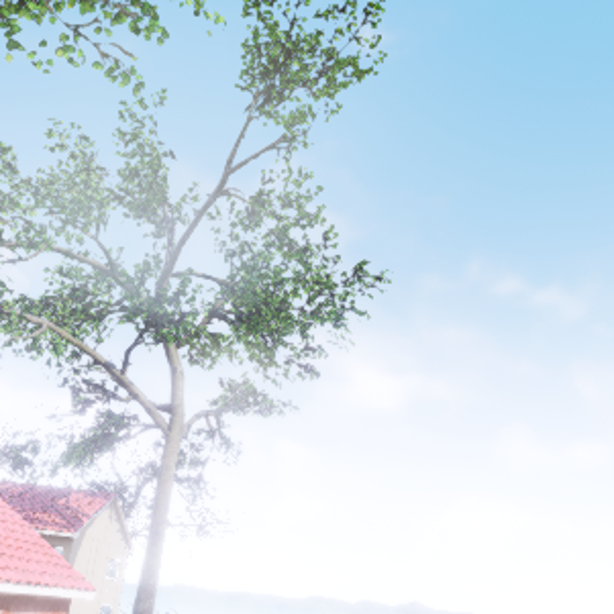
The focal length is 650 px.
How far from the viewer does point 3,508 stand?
765 inches

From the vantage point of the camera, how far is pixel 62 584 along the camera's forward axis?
16799 mm

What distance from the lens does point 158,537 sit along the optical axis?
31951mm

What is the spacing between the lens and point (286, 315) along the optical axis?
38518 mm

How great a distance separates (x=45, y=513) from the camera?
3899cm

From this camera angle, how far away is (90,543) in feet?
130

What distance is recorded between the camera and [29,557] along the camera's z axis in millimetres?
16669

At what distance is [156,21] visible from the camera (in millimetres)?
13740
